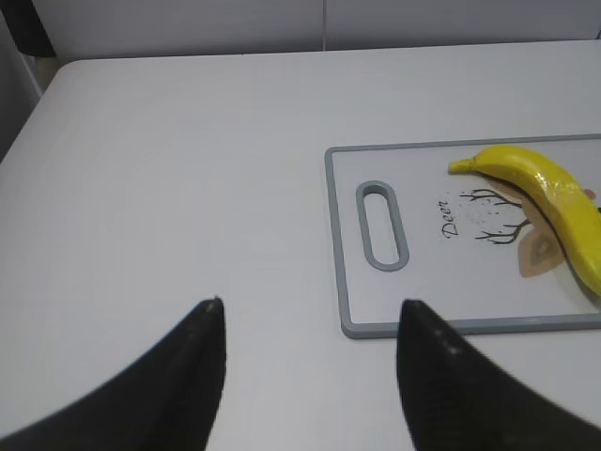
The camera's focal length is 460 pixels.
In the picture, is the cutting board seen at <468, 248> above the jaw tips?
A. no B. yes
B
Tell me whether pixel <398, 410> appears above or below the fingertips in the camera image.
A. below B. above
A
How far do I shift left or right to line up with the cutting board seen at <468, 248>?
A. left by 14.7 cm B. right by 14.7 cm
B
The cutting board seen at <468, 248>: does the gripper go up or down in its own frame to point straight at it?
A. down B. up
A
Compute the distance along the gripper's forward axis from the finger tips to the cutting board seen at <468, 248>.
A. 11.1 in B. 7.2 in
A
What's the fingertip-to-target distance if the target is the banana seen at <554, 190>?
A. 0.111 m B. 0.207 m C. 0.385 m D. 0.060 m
C
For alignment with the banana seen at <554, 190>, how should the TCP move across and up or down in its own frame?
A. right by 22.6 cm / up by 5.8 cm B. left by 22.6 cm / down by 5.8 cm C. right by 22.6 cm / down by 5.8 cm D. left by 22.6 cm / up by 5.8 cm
C
